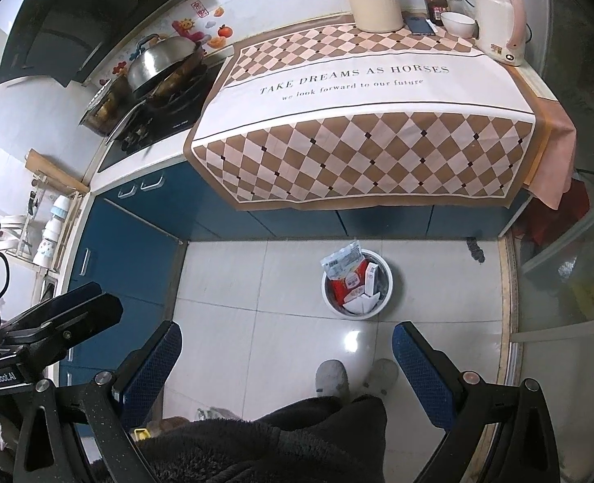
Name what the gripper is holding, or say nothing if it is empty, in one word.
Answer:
Nothing
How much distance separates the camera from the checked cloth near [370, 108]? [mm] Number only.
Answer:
439
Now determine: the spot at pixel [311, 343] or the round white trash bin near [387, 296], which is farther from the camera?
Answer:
spot at pixel [311, 343]
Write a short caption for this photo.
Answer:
A gripper is held above a tiled kitchen floor, facing blue cabinets and a counter draped with a checked cloth.
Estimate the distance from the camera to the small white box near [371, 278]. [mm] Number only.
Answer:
900
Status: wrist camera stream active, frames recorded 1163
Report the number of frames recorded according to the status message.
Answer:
The status message reports 1163 frames recorded.
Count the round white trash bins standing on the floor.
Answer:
There is one round white trash bin on the floor.
